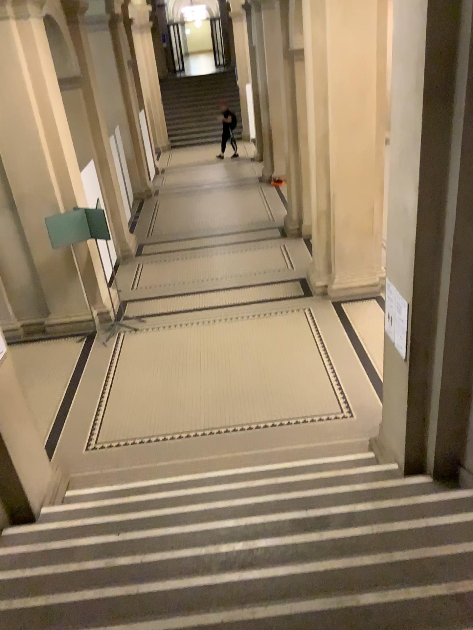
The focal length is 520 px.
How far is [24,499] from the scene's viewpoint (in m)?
3.98

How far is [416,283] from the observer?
342 cm

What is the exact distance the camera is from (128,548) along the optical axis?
11.1 feet

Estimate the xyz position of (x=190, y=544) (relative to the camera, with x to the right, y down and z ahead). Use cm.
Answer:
(-29, 149, 331)

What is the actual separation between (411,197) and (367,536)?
2.08 m

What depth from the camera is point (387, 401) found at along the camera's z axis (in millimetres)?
4062

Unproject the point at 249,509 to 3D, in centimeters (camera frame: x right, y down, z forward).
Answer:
(10, 144, 375)

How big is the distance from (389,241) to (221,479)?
2.43 metres

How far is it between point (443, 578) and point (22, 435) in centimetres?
299

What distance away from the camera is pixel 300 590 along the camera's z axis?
2631mm

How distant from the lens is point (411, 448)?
154 inches

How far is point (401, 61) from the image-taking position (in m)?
2.94

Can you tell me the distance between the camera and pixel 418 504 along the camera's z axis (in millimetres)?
3504

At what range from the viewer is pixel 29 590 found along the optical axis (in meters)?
2.94

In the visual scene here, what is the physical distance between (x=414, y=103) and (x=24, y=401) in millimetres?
3520

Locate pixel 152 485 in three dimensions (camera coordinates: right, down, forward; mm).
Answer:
(-714, 1527, 4523)
